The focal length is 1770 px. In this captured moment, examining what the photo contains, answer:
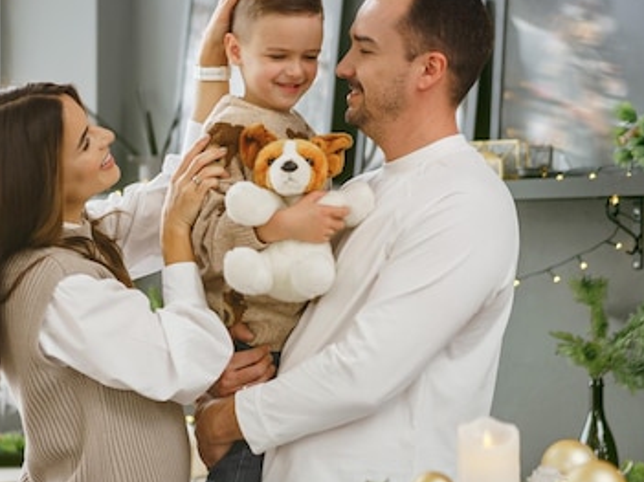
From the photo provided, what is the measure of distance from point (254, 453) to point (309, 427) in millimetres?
223

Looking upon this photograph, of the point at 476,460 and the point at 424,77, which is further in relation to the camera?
the point at 424,77

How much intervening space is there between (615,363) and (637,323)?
0.11 m

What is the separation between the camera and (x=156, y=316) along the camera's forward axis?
265 centimetres

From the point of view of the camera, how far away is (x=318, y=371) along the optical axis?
8.51 ft

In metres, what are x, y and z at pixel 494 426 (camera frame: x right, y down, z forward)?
(0.23, 0.24, 2.32)

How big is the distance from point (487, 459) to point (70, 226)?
871mm

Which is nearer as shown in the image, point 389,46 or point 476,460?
point 476,460

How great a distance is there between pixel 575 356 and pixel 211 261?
154cm

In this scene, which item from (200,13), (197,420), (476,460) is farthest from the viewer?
(200,13)

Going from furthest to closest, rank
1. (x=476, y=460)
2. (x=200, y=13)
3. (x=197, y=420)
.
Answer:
1. (x=200, y=13)
2. (x=197, y=420)
3. (x=476, y=460)

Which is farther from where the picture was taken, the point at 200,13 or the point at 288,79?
the point at 200,13

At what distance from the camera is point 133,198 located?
10.3 ft

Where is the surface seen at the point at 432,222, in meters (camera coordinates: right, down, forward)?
(0.17, -0.03, 2.68)

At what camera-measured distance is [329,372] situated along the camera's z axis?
2.58 m

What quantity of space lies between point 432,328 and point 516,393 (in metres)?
2.05

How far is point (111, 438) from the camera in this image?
2.68 metres

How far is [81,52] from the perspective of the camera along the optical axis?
5.43 meters

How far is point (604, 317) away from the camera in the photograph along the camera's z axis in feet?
13.9

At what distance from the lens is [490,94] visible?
4635mm

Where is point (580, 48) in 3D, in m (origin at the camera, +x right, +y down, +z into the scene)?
(0.64, -0.48, 4.44)

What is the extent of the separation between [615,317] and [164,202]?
166 cm

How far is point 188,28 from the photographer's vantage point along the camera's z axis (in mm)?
5348
